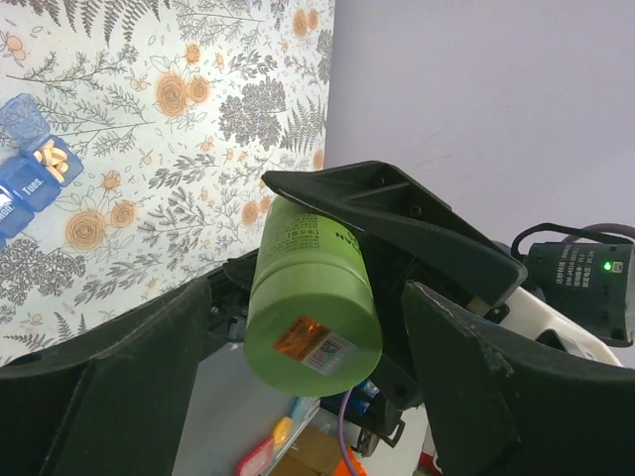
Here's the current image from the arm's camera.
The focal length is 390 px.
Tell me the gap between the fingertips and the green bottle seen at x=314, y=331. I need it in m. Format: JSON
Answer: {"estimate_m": 0.021}
